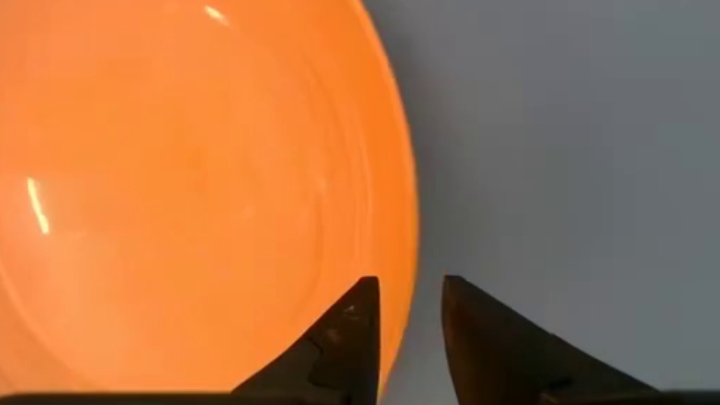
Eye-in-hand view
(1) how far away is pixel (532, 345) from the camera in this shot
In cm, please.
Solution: 6.9 centimetres
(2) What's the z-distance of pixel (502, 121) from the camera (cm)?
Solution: 15.7 centimetres
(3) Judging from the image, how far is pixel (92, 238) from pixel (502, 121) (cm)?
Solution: 17.5 centimetres
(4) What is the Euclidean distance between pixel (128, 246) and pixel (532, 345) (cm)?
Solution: 17.7 centimetres
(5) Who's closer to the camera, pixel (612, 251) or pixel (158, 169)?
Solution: Pixel (612, 251)
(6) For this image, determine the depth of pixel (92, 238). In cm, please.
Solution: 19.8 centimetres
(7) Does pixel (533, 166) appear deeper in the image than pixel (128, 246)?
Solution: Nope
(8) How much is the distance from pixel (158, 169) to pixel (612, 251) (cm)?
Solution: 17.4 centimetres
